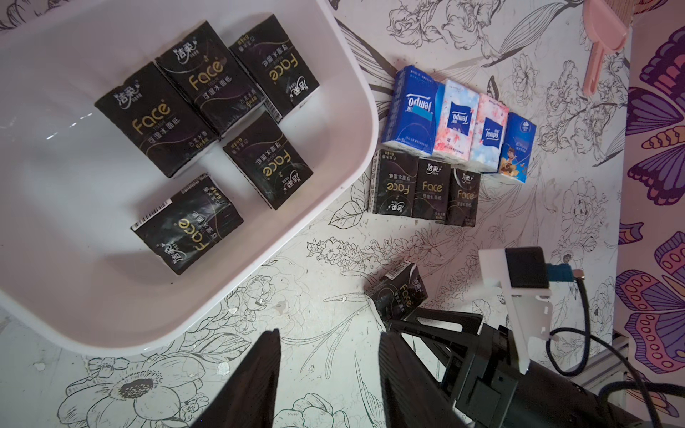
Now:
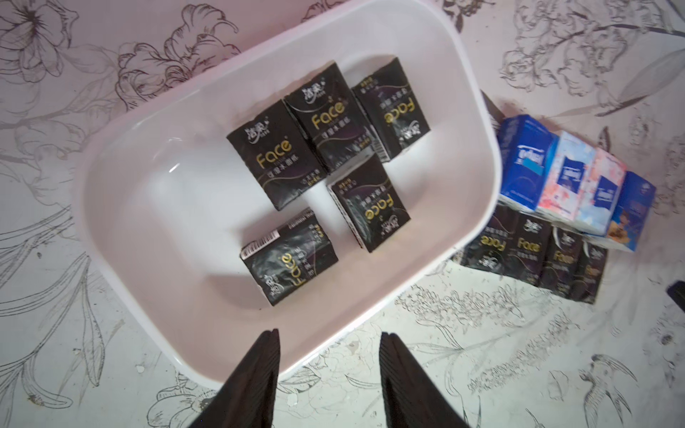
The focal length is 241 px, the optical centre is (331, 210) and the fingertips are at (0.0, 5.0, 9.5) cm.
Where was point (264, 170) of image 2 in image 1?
[144, 136]
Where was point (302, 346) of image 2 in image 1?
[195, 306]
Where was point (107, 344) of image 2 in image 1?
out of view
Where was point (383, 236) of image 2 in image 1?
[286, 192]
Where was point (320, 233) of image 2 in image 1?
[218, 195]
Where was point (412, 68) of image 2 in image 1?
[288, 24]
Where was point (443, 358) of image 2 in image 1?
[371, 304]
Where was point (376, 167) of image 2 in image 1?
[267, 124]
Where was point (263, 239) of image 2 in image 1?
[156, 208]
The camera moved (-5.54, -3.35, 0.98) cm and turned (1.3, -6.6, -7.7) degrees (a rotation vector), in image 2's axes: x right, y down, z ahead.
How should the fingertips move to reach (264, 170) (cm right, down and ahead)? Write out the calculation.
Match in image 1: (144, 136)
Lens distortion: small
Without the rotation = (144, 136) rotated by (-1.3, 6.6, 7.7) degrees = (196, 127)
Disparity in x = 196 - 264 = -68 px
Pixels from centre = 196 - 331 = -135 px
Depth = (focal length × move right - pixels from centre × move ahead) / disparity = (241 × (-5.54) - (-135) × 0.98) / (-68) = (-1335.14 - (-132.3)) / (-68) = -1202.84 / (-68) = 17.7 cm
Right of the camera ≈ -4.9 cm
Down from the camera ≈ -2.7 cm
Offset = (right, down, depth) - fingertips = (-4.9, -2.7, 17.7) - (0.0, 5.0, 9.5) = (-4.9, -7.7, 8.2) cm
If I closed now, would that point be between the fingertips? no
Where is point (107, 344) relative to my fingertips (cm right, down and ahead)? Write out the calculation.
Match in image 1: out of view, so can't triangulate
Depth ≈ 18.3 cm
Right of the camera ≈ -17.0 cm
Down from the camera ≈ 9.6 cm
Offset = (right, down, depth) - fingertips = (-17.0, 9.6, 18.3) - (0.0, 5.0, 9.5) = (-17.0, 4.6, 8.8) cm
If I closed now, would that point be between the fingertips? no
